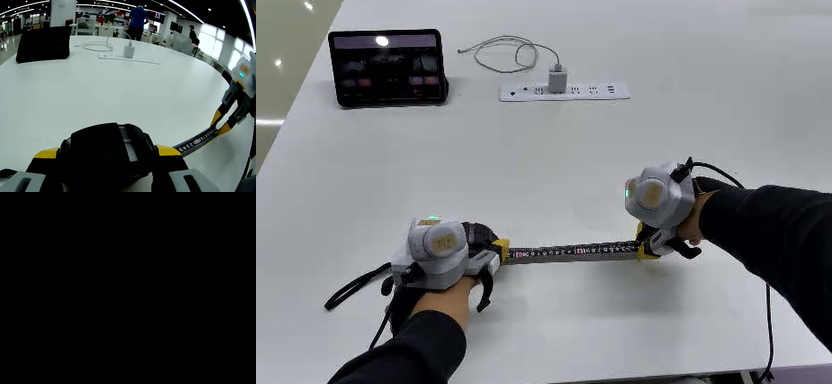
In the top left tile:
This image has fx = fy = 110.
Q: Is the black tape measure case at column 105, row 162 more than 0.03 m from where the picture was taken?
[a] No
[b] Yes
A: [b] Yes
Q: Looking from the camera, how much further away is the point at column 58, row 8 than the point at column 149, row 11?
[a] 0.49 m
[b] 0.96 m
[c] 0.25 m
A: [a] 0.49 m
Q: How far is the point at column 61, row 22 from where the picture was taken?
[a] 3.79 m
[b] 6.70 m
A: [a] 3.79 m
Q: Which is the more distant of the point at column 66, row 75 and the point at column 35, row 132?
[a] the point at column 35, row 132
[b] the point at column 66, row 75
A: [b] the point at column 66, row 75
